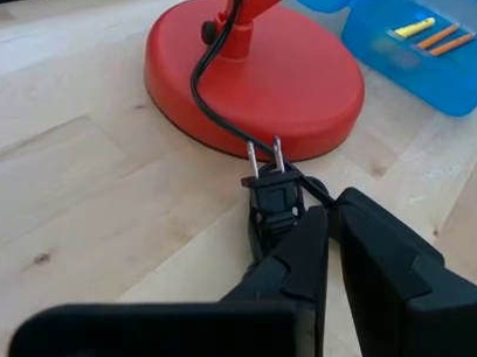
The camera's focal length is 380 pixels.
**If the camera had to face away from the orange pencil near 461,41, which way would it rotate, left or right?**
left

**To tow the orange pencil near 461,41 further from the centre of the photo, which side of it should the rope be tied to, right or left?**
right

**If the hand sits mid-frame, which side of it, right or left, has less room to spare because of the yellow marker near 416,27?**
right

